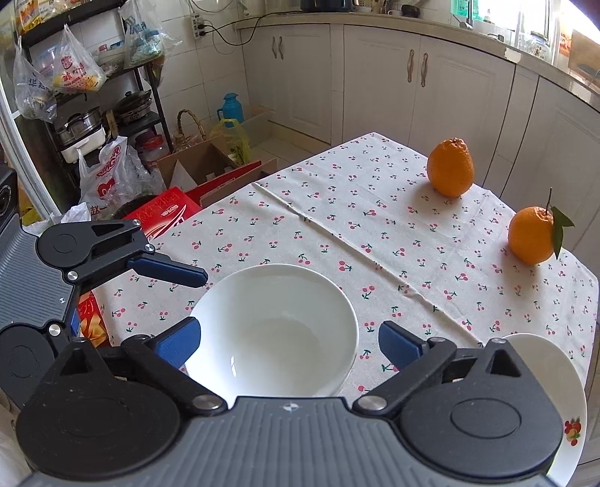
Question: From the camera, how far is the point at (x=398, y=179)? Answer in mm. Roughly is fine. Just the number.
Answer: 427

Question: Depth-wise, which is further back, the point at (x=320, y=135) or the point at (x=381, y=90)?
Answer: point at (x=320, y=135)

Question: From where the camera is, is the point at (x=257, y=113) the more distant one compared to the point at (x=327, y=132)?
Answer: Yes

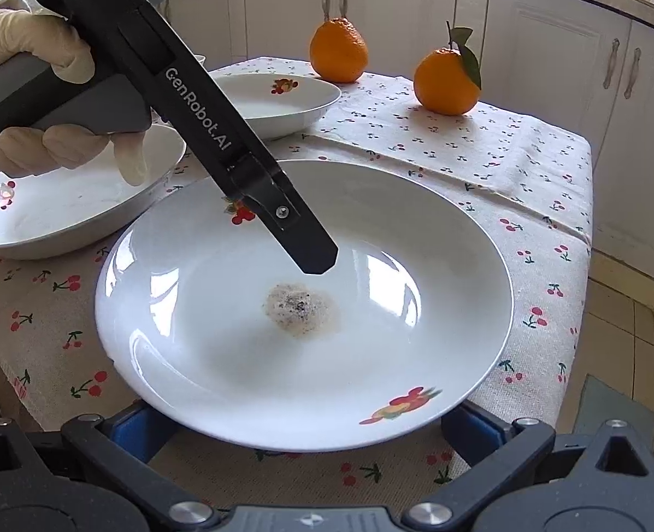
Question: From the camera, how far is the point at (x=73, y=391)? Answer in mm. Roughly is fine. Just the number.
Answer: 147

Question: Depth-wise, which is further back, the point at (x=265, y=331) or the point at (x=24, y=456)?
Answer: point at (x=265, y=331)

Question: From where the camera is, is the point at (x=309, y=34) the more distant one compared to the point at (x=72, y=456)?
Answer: Yes

